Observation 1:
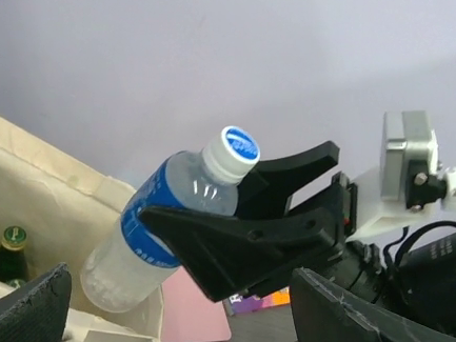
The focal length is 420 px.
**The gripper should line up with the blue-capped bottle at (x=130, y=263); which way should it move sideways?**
left

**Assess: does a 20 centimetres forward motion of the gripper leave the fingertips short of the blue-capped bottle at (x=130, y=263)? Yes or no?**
no

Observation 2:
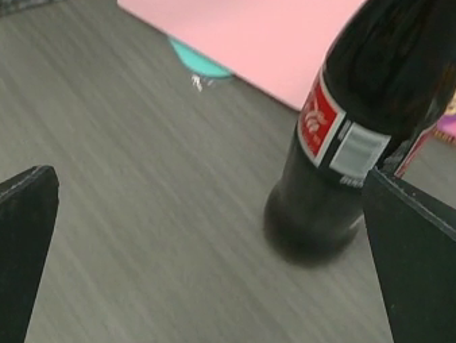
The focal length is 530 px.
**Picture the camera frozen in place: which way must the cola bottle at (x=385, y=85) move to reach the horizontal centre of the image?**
left

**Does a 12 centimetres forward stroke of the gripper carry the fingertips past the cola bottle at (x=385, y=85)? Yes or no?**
yes

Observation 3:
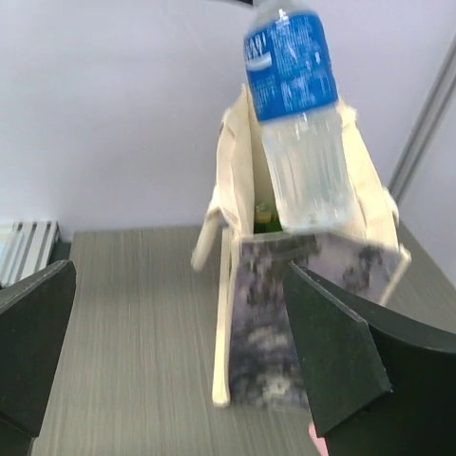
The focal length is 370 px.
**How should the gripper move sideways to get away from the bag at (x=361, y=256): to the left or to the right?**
left

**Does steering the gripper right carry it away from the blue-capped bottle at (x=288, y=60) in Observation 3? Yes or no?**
no

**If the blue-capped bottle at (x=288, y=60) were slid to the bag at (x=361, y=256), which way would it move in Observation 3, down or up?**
down

